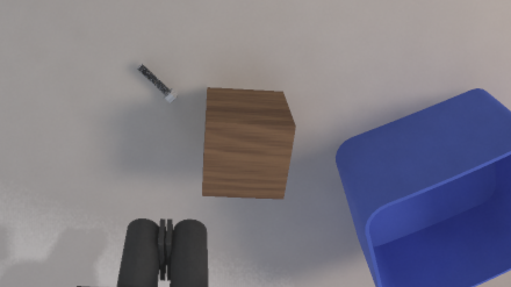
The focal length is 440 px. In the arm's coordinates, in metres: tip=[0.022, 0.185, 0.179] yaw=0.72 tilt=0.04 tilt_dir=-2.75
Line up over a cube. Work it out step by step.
Cube: pixel (246, 143)
Going straight down, the gripper lands at: (184, 107)
Offset right in the picture ≈ 0.035 m
Offset up in the picture ≈ 0.002 m
Picture right, in the arm's axes = (cos(yaw), sin(yaw)) = (cos(0.72), sin(0.72)) = (0.752, 0.659)
Picture up, in the arm's axes = (-sin(yaw), cos(yaw)) = (-0.659, 0.752)
Move = offset right · picture right + offset up · picture up = 0.035 · (0.752, 0.659) + 0.002 · (-0.659, 0.752) = (0.025, 0.025) m
New position = tip + move = (0.022, 0.185) + (0.025, 0.025) = (0.047, 0.210) m
Length of the move = √(0.025² + 0.025²) = 0.035 m
Lined up before moving (within 0.02 m)? 0.035 ≥ 0.02, so no
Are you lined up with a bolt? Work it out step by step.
Bolt: pixel (158, 84)
Going straight down, the gripper lands at: (184, 107)
Offset right in the picture ≈ -0.015 m
Offset up in the picture ≈ 0.017 m
Picture right, in the arm's axes = (cos(yaw), sin(yaw)) = (cos(0.72), sin(0.72)) = (0.752, 0.659)
Picture up, in the arm's axes = (-sin(yaw), cos(yaw)) = (-0.659, 0.752)
Move = offset right · picture right + offset up · picture up = -0.015 · (0.752, 0.659) + 0.017 · (-0.659, 0.752) = (-0.022, 0.003) m
New position = tip + move = (0.022, 0.185) + (-0.022, 0.003) = (0.000, 0.188) m
Length of the move = √((-0.022)² + 0.003²) = 0.022 m
Lined up (within 0.02 m)? 0.022 ≥ 0.02, so no
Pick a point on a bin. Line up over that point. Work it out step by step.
Bin: pixel (453, 215)
Going straight down, the gripper lands at: (184, 107)
Offset right in the picture ≈ 0.212 m
Offset up in the picture ≈ -0.085 m
Picture right, in the arm's axes = (cos(yaw), sin(yaw)) = (cos(0.72), sin(0.72)) = (0.752, 0.659)
Picture up, in the arm's axes = (-sin(yaw), cos(yaw)) = (-0.659, 0.752)
Move = offset right · picture right + offset up · picture up = 0.212 · (0.752, 0.659) + (-0.085) · (-0.659, 0.752) = (0.215, 0.076) m
New position = tip + move = (0.022, 0.185) + (0.215, 0.076) = (0.237, 0.261) m
Length of the move = √(0.215² + 0.076²) = 0.228 m
Lined up before moving (within 0.02 m)? 0.228 ≥ 0.02, so no
